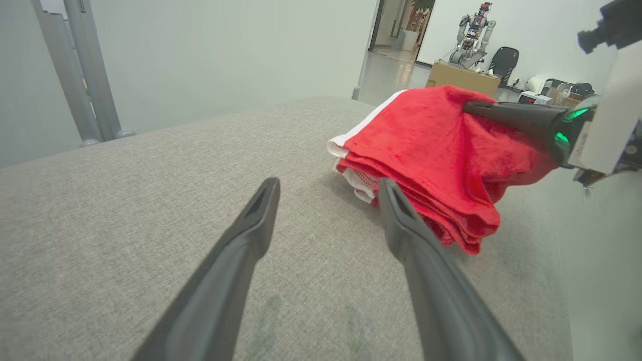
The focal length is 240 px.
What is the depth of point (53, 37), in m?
0.38
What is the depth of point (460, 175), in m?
0.21
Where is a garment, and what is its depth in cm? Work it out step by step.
Position in the image: (453, 157)
Endpoints: (379, 106), (499, 214)
Size in the image = √((499 - 379)² + (214 - 106)²) = 161 px
Actual size ≈ 14.2 cm
Depth = focal length · actual size / size in the image = 240 · 14.2 / 161 = 21.2 cm
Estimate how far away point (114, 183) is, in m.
0.20
